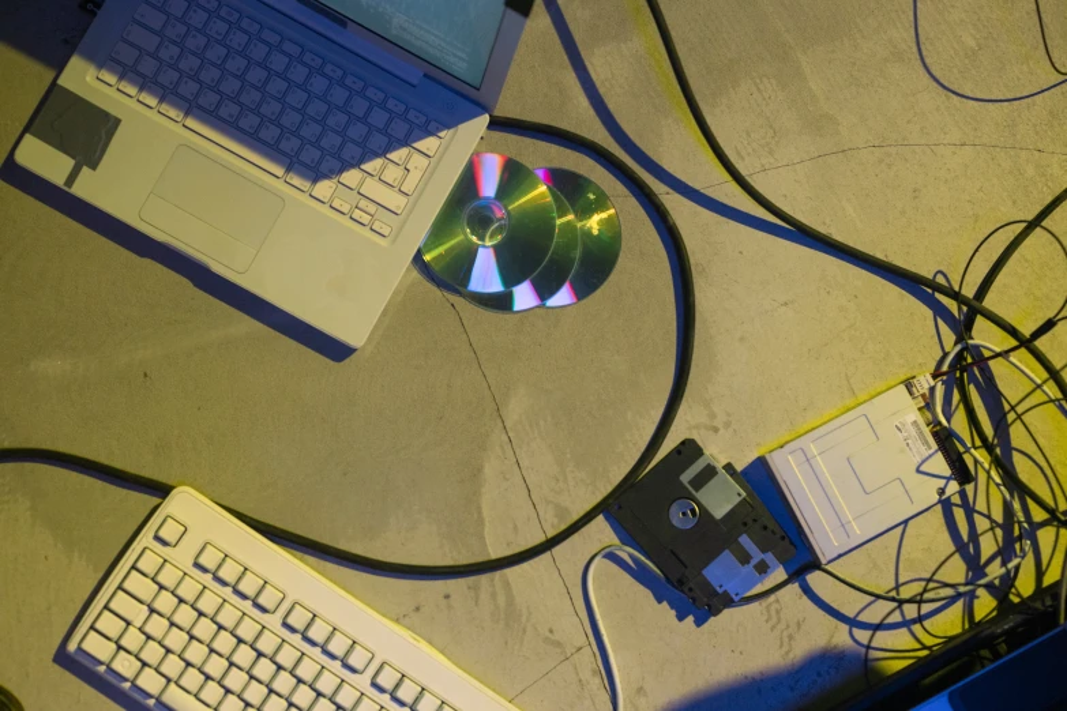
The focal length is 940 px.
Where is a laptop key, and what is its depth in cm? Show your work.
Position in the image: (237, 143)
Opposite edges: (188, 117), (285, 169)
Size in the image = sqrt((285 - 188)^2 + (169 - 117)^2) = 110 px
Physical size ≈ 8.9 cm
Distance from the camera = focal length * physical size / size in the image = 940 * 8.9 / 110 = 76.1 cm
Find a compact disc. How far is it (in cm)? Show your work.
Position in the image: (492, 226)
Opposite edges: (457, 286), (528, 168)
Size in the image = sqrt((528 - 457)^2 + (286 - 168)^2) = 138 px
Physical size ≈ 12.1 cm
Distance from the camera = focal length * physical size / size in the image = 940 * 12.1 / 138 = 82.4 cm
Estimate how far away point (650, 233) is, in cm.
83.5
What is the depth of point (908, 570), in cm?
83.4
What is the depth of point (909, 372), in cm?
84.6
